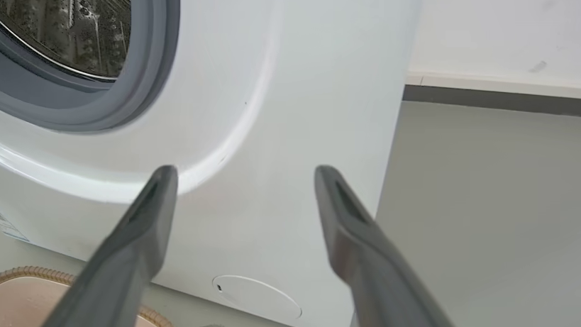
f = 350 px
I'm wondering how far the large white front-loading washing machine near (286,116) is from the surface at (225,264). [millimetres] 238
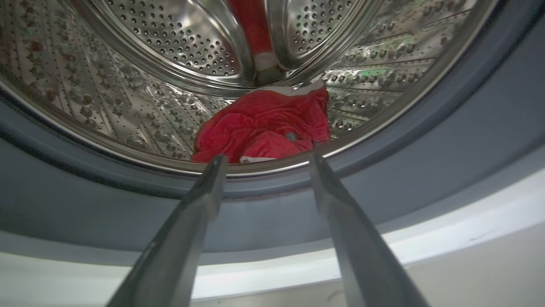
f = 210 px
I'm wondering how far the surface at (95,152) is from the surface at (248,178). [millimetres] 129
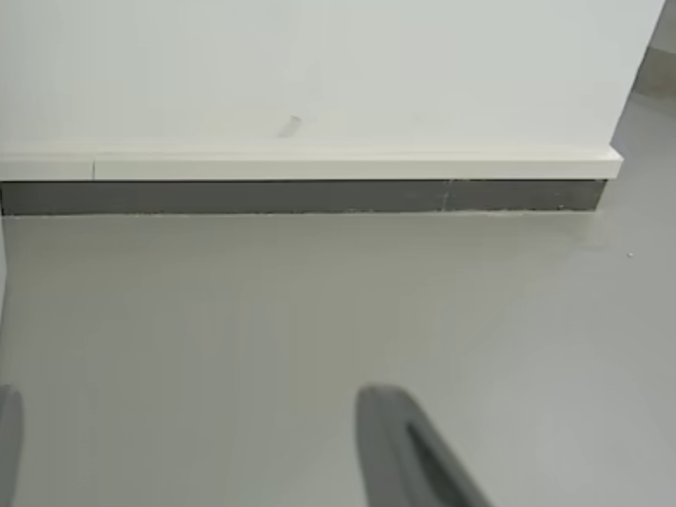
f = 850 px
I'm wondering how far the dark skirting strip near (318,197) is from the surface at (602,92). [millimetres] 317
